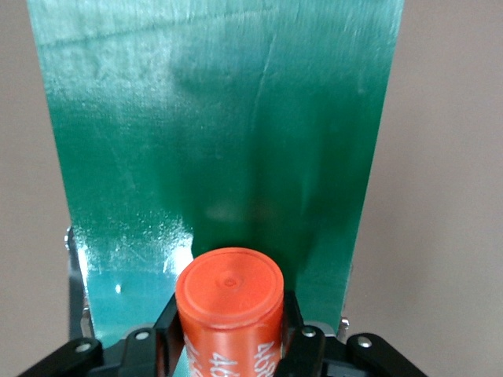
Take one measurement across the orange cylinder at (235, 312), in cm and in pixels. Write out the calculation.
Physical size ≈ 4.1 cm
Opposite edges: (178, 312), (283, 312)
Size in the image = 283 - 178 = 105 px
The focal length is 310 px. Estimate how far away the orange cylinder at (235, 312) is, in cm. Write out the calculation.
Depth = focal length × physical size / size in the image = 310 × 4.1 / 105 = 12.1 cm
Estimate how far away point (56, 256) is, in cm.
24.9
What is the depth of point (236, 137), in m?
0.139
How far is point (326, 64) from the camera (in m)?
0.127
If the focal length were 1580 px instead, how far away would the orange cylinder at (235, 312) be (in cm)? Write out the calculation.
Depth = focal length × physical size / size in the image = 1580 × 4.1 / 105 = 61.7 cm
